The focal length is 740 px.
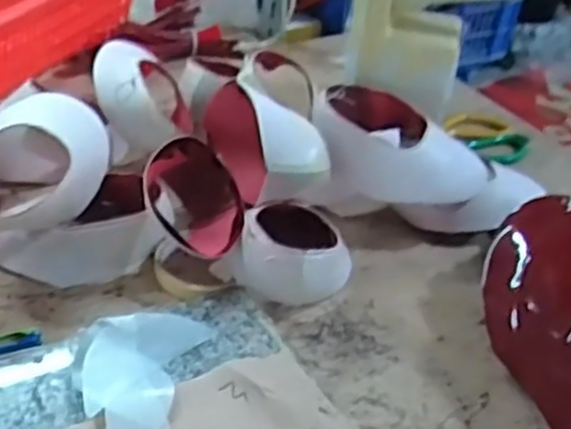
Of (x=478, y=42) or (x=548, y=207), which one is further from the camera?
(x=478, y=42)

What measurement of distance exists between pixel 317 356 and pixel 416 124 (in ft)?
0.899

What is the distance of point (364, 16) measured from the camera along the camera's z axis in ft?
2.641

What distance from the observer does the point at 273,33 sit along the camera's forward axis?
101.4 centimetres

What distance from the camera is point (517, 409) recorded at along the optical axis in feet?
1.854

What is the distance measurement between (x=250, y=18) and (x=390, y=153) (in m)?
0.419

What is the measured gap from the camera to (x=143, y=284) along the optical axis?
634 mm

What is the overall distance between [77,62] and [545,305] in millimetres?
608

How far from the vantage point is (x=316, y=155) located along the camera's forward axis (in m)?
0.664

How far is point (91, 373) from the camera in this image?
0.520m

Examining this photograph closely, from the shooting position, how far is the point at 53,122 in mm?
626

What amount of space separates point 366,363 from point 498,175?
259 millimetres

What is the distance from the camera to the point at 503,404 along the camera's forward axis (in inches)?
22.43

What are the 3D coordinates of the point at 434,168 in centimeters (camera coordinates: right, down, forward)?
(13.5, -4.2, 68.2)

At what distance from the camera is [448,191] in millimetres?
701

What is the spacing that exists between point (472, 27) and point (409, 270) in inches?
27.14

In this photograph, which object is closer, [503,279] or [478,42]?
[503,279]

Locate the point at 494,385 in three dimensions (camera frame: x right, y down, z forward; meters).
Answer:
(0.163, 0.134, 0.587)

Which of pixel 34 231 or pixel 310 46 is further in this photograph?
pixel 310 46

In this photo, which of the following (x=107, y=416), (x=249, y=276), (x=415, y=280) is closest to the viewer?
(x=107, y=416)

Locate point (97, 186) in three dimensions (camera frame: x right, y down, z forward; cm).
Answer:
(-16.7, -2.5, 65.6)

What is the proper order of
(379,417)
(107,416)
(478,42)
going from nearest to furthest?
(107,416), (379,417), (478,42)

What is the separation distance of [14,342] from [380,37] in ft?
1.619
